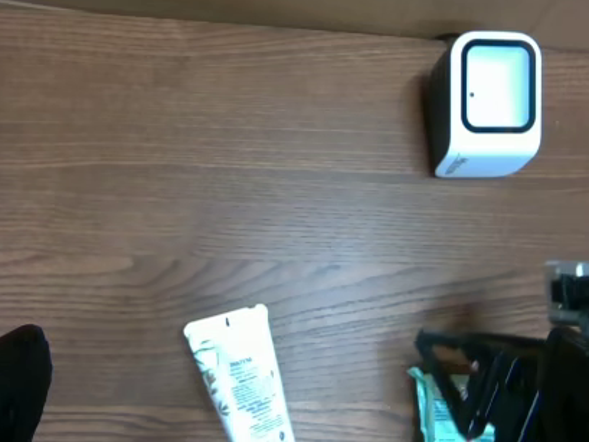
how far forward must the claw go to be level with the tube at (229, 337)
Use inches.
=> Approx. 8.6 in.
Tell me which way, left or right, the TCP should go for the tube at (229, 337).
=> Looks like left.
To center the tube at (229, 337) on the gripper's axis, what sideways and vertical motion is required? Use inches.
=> Shift 1.9 in to the left and 8.1 in down.
